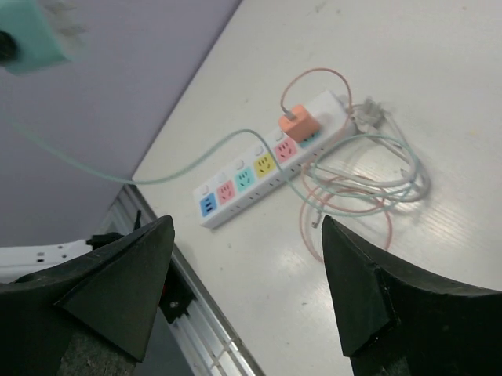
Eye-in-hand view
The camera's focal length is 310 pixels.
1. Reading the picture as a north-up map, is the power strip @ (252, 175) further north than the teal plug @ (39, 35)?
no
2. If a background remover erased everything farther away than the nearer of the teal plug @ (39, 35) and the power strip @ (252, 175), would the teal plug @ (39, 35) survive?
yes
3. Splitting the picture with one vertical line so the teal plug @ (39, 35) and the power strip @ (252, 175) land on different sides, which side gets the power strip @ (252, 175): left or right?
right
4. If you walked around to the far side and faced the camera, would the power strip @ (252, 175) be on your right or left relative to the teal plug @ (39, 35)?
left
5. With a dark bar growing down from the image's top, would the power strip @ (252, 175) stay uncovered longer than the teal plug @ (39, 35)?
yes
